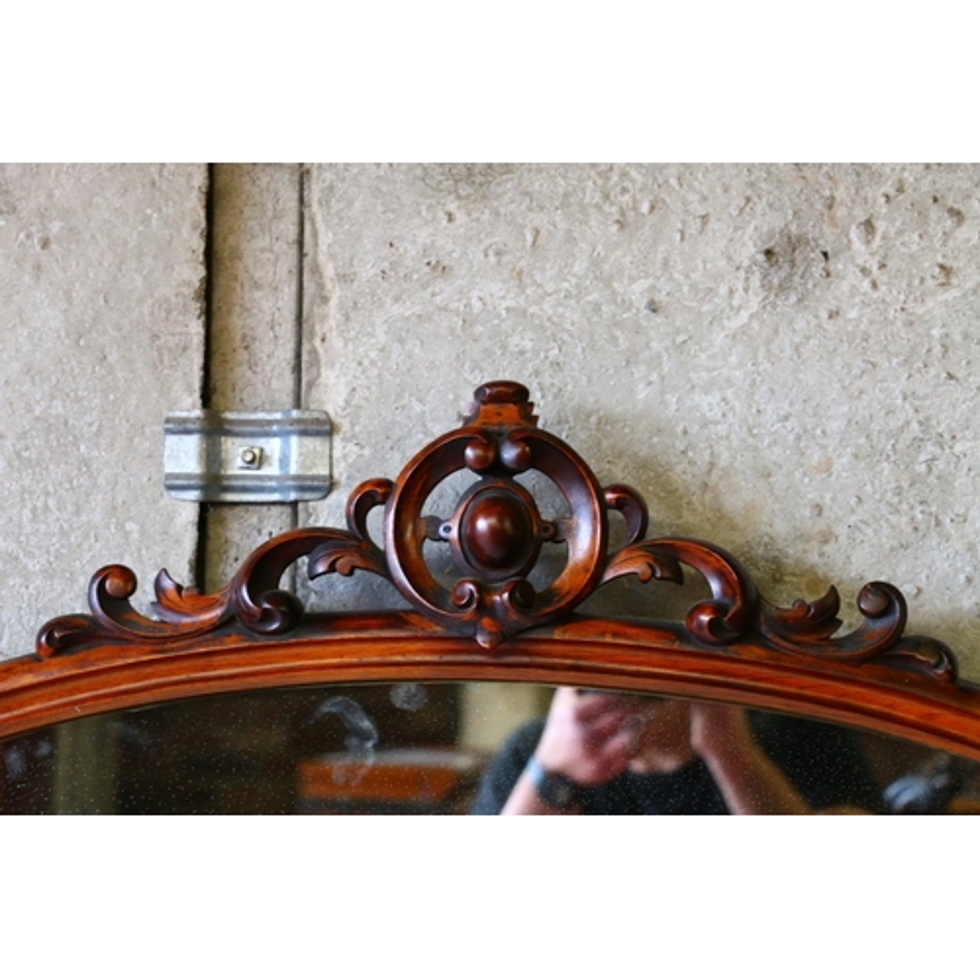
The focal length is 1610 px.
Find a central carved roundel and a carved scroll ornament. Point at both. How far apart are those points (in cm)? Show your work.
Central carved roundel: at (496, 530), depth ≈ 102.0 cm
Carved scroll ornament: at (500, 563), depth ≈ 102.9 cm
Difference across the image ≈ 2.2 cm
Depth difference = 102.9 - 102.0 = 0.9 cm
Distance = √(difference across the image² + depth difference²) = √(2.2² + 0.9²) = 2.4 cm
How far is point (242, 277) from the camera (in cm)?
116.3
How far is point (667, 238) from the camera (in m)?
1.147
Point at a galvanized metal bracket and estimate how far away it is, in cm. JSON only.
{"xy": [245, 455], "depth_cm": 113.2}
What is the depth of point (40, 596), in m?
1.126
